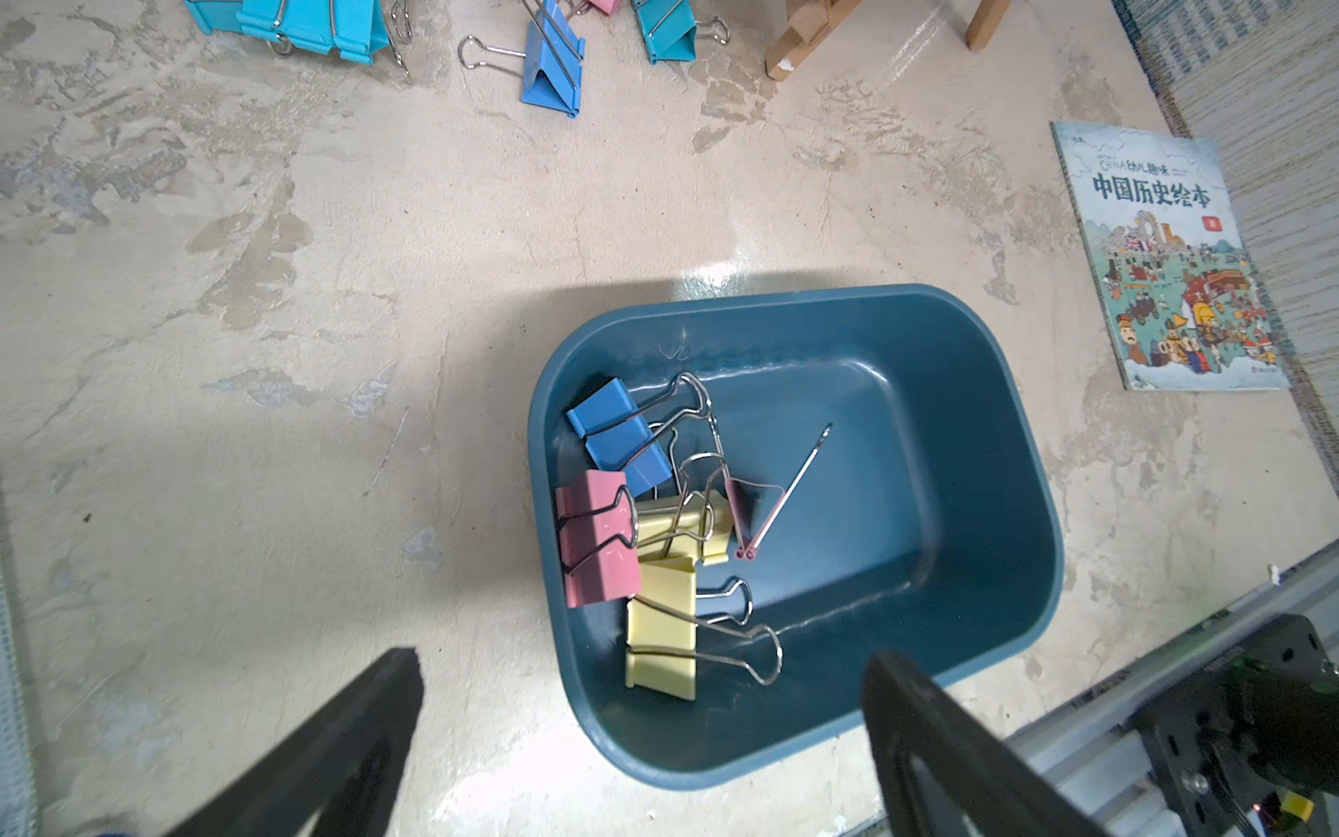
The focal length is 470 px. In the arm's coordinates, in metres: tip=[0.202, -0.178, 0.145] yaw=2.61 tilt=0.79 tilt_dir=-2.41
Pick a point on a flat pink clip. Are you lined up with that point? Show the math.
Flat pink clip: at (598, 539)
Spot straight below the gripper: (574, 610)
Gap right in the picture ≈ 0.008 m
Gap up in the picture ≈ 0.026 m
Picture right, in the arm's axes = (cos(yaw), sin(yaw)) = (cos(2.61), sin(2.61)) = (-0.862, 0.507)
Picture up, in the arm's axes = (-sin(yaw), cos(yaw)) = (-0.507, -0.862)
Move = gap right × picture right + gap up × picture up = 0.008 × (-0.862, 0.507) + 0.026 × (-0.507, -0.862) = (-0.020, -0.018) m
Target = tip + move = (0.202, -0.178) + (-0.020, -0.018) = (0.182, -0.196) m
Distance to move = √((-0.020)² + (-0.018)²) = 0.027 m
Lined up (within 0.02 m)? 0.027 ≥ 0.02, so no
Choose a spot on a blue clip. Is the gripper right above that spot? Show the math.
Blue clip: at (619, 434)
Spot straight below the gripper: (574, 610)
Gap right in the picture ≈ 0.019 m
Gap up in the picture ≈ 0.069 m
Picture right, in the arm's axes = (cos(yaw), sin(yaw)) = (cos(2.61), sin(2.61)) = (-0.862, 0.507)
Picture up, in the arm's axes = (-sin(yaw), cos(yaw)) = (-0.507, -0.862)
Move = gap right × picture right + gap up × picture up = 0.019 × (-0.862, 0.507) + 0.069 × (-0.507, -0.862) = (-0.051, -0.050) m
Target = tip + move = (0.202, -0.178) + (-0.051, -0.050) = (0.151, -0.228) m
Distance to move = √((-0.051)² + (-0.050)²) = 0.071 m
Lined up (within 0.02 m)? 0.071 ≥ 0.02, so no
